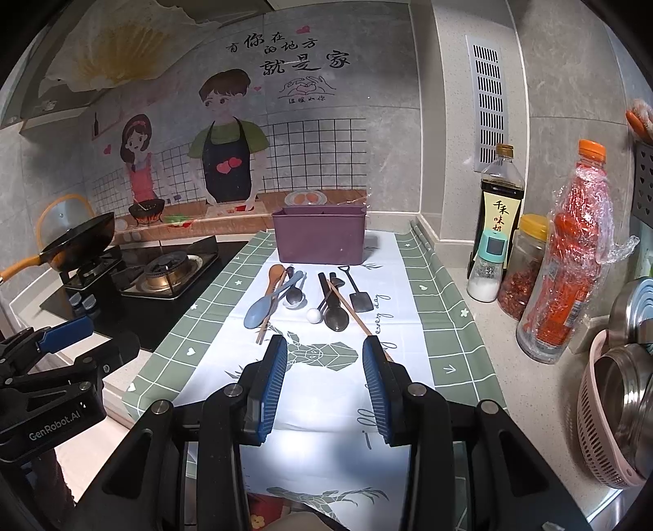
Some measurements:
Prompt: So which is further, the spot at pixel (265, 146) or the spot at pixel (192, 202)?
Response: the spot at pixel (192, 202)

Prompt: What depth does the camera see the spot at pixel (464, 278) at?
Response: 44.8 centimeters

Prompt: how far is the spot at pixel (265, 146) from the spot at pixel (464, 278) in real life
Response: 58.7 centimeters

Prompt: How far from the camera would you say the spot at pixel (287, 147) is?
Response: 59.9 centimeters

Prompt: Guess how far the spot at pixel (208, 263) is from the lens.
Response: 54.0 centimeters

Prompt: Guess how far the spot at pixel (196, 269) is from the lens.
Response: 52.8 centimeters

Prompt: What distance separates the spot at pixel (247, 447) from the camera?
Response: 19.7 centimeters

